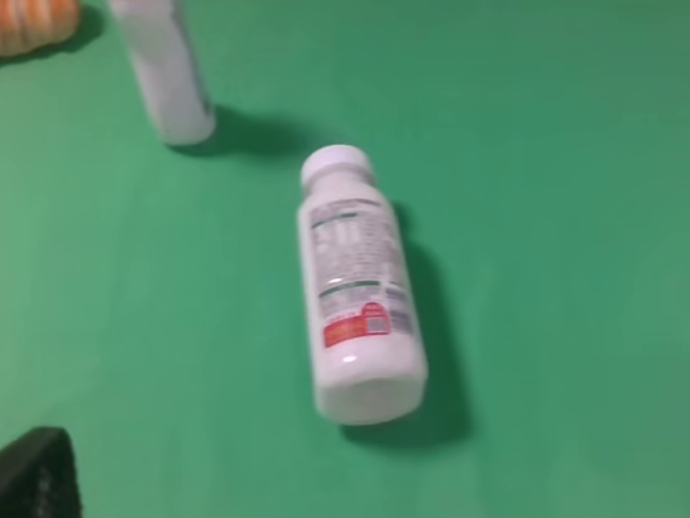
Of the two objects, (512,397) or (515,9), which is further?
(515,9)

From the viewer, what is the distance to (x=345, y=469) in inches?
14.89

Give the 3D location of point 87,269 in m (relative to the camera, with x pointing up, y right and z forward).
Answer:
(-0.006, -0.148, 0.467)

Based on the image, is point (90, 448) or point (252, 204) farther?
point (252, 204)

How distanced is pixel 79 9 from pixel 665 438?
0.482 metres

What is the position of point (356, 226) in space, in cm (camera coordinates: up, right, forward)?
(1.6, 0.6, 39.7)

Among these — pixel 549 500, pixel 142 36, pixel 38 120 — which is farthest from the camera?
pixel 38 120

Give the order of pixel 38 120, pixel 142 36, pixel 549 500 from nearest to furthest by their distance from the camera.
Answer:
pixel 549 500
pixel 142 36
pixel 38 120

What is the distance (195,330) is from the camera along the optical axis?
436mm

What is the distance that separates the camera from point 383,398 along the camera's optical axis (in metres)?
0.365

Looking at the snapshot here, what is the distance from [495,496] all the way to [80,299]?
0.812 ft

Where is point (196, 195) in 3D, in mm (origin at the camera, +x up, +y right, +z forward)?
(39, -92, 502)

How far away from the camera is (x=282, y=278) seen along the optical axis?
455 mm

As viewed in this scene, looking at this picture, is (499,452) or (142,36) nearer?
(499,452)

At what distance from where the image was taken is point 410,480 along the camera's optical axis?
373 mm

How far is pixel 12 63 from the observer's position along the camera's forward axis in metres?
0.593

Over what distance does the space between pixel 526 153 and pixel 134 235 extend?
24.8 centimetres

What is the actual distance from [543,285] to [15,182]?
1.091ft

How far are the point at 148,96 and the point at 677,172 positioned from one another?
328mm

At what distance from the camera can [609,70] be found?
0.556 meters

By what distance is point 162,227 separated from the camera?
1.592 ft

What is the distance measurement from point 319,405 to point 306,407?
0.032 metres

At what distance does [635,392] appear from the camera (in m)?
0.394
